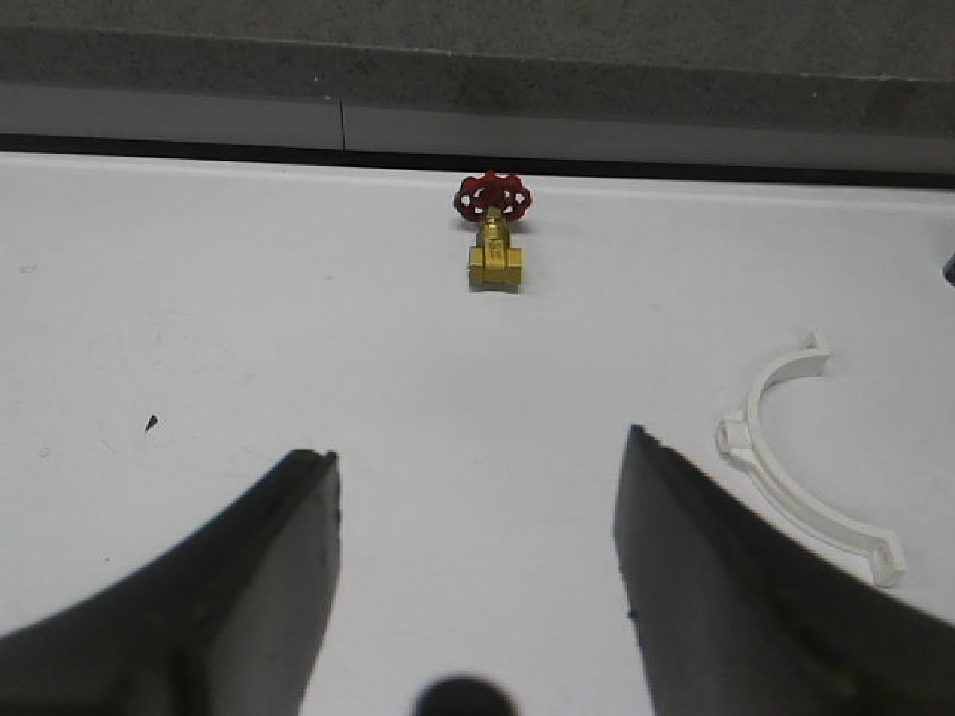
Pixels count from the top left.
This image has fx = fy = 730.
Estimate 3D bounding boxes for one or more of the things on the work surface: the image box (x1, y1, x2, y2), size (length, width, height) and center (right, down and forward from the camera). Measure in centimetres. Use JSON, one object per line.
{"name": "white curved plastic part", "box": [716, 333, 906, 586], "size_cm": [14.0, 7.4, 1.9], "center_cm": [16.8, 5.1, 40.1]}
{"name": "brass valve with red handle", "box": [454, 170, 531, 286], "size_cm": [9.1, 5.1, 4.1], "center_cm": [1.7, -8.9, 48.2]}

